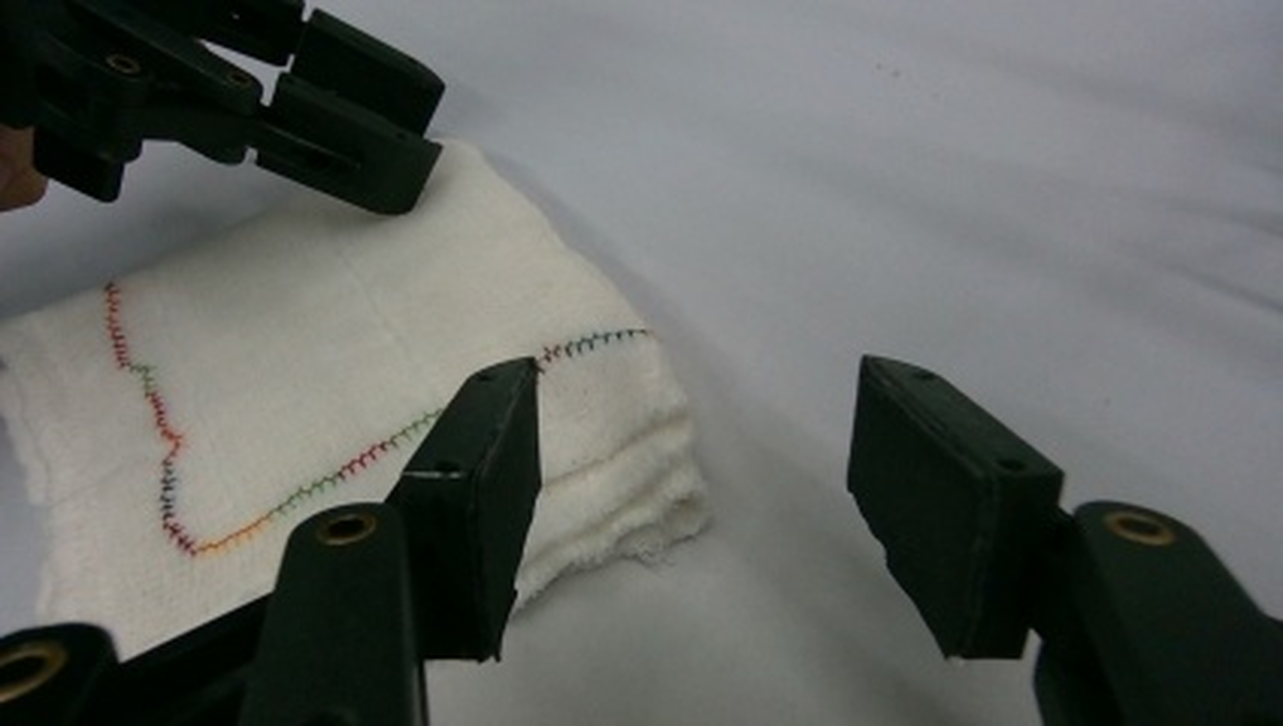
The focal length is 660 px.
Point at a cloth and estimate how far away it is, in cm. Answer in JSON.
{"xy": [225, 388], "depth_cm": 17.4}
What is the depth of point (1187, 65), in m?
0.17
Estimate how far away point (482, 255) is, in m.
0.18
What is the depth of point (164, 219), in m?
0.23
